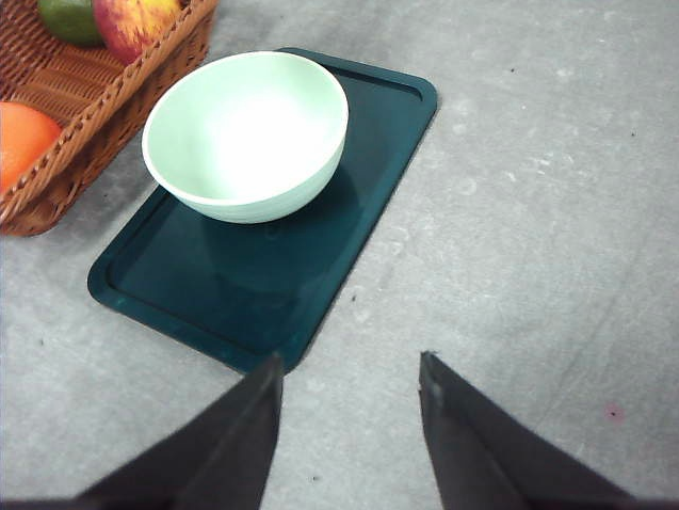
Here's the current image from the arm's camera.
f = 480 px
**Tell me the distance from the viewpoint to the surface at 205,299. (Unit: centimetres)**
The surface at 205,299 is at a depth of 31.8cm.

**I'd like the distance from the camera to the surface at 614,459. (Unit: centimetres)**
Measured from the camera, the surface at 614,459 is 24.8cm away.

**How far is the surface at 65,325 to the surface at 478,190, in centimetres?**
From the surface at 65,325 to the surface at 478,190 it is 29.5cm.

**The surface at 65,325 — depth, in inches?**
The surface at 65,325 is at a depth of 12.8in.

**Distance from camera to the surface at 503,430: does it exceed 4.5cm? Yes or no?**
yes

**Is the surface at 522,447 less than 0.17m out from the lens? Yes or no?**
yes

